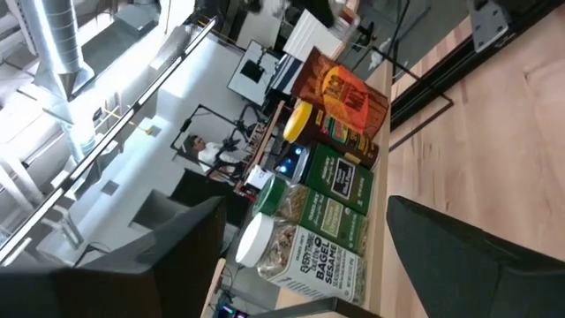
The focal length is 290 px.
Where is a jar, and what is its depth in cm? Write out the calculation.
Position in the image: (301, 261)
Endpoints: (243, 233), (363, 293)
Span in pixels = √((363 - 243)² + (293 - 233)²) = 134 px
Actual span ≈ 11.2 cm
Depth = focal length · actual span / span in pixels = 290 · 11.2 / 134 = 24.2 cm
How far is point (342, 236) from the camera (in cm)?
26.1
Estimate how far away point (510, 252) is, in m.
0.063
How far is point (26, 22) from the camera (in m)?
2.112
